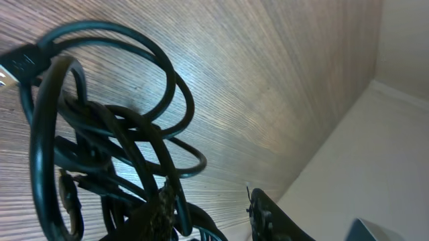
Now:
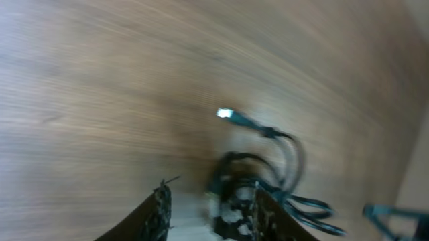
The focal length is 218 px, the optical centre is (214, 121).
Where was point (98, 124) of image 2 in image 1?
out of view
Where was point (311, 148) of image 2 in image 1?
[238, 109]
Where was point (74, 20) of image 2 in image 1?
out of view
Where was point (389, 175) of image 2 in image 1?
[298, 153]
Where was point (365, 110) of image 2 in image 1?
[302, 86]
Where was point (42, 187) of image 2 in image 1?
out of view
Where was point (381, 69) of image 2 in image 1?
[330, 49]
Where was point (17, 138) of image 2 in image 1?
out of view
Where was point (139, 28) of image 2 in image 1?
out of view
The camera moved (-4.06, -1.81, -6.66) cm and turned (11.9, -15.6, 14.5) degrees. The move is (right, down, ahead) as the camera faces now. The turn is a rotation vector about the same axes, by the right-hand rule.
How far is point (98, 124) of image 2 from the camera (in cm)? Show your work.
Match in image 1: out of view, so can't triangulate
Estimated depth ≈ 19.1 cm
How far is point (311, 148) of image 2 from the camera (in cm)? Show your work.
Match in image 1: (238, 109)
Lens distortion: small
Without the rotation = (238, 109) rotated by (-11.9, 15.6, -14.5) degrees = (303, 141)
Shift in x = 303 − 311 = -8 px, too small to triangulate
Estimated depth ≈ 37.0 cm
